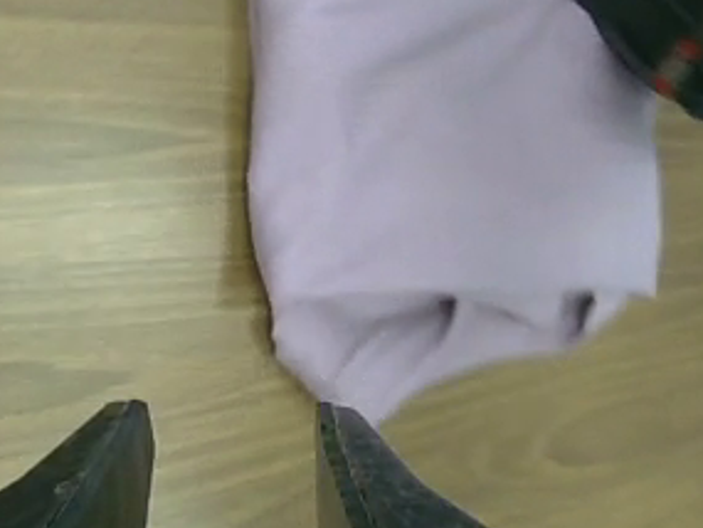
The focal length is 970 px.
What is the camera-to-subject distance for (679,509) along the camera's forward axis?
487mm

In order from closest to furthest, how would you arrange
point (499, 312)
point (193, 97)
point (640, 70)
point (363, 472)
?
point (363, 472) → point (193, 97) → point (640, 70) → point (499, 312)

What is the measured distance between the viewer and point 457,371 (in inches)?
15.88

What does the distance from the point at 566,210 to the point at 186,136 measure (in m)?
0.169

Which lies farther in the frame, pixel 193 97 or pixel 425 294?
pixel 425 294

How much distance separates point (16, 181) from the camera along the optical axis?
30.3 centimetres

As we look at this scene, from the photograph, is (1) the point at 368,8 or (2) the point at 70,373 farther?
(1) the point at 368,8

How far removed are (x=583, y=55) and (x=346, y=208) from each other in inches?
5.32

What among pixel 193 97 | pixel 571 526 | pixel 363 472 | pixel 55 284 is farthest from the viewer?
pixel 571 526

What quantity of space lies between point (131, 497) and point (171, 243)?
214 mm

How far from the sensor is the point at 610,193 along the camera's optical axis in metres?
0.428

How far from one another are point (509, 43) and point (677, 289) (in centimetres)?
16.1

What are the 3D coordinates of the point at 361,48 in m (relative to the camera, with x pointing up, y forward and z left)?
(0.081, 0.370, -0.003)

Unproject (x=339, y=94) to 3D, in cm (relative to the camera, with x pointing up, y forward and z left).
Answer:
(6.2, 36.3, 0.5)

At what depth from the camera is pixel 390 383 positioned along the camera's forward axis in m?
0.378

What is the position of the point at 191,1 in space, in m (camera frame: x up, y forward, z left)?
(0.093, 0.342, 0.057)

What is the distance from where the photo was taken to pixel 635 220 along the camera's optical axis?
434mm

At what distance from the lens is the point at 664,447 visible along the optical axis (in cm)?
48.2

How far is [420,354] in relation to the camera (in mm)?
384

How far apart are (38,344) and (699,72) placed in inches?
9.21

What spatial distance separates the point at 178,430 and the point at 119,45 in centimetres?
13.4

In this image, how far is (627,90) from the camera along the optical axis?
1.415ft

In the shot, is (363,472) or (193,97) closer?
(363,472)
